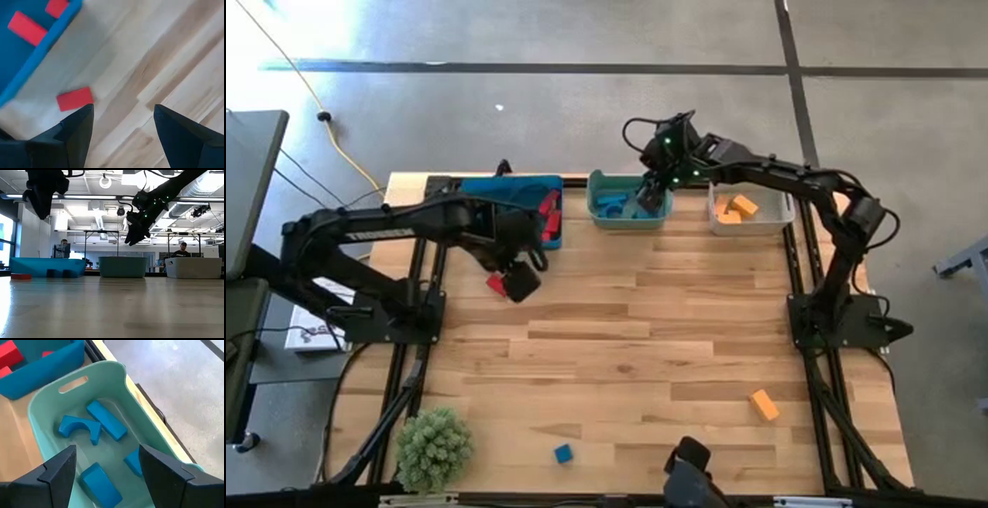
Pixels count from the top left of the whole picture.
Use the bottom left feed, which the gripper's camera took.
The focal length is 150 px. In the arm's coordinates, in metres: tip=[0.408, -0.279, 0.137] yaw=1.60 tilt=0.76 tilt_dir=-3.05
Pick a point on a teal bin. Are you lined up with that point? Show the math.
Teal bin: at (78, 410)
Going straight down, the gripper lands at: (106, 471)
Gap right in the picture ≈ -0.048 m
Gap up in the picture ≈ 0.104 m
Picture right, in the arm's axes = (cos(yaw), sin(yaw)) = (cos(1.60), sin(1.60)) = (-0.029, 1.000)
Picture up, in the arm's axes = (-sin(yaw), cos(yaw)) = (-1.000, -0.029)
Move = gap right × picture right + gap up × picture up = -0.048 × (-0.029, 1.000) + 0.104 × (-1.000, -0.029) = (-0.103, -0.051) m
Goal = tip + move = (0.408, -0.279) + (-0.103, -0.051) = (0.305, -0.330) m
Length of the move = √((-0.103)² + (-0.051)²) = 0.115 m
Lined up (within 0.02 m)? 0.115 ≥ 0.02, so no
